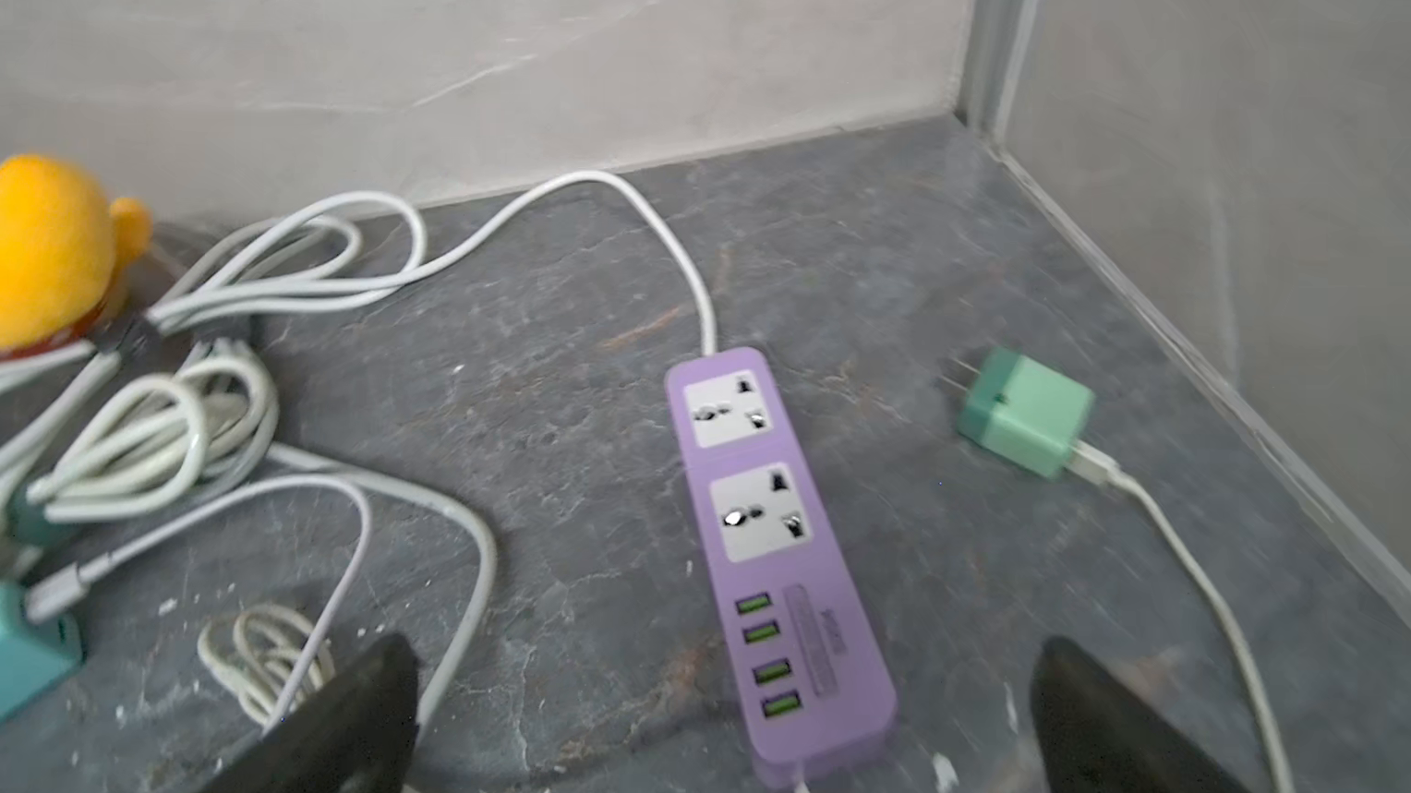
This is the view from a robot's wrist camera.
the purple power strip - width ... 49 mm
more distant: the plug at <1028, 406> or the purple power strip ... the plug
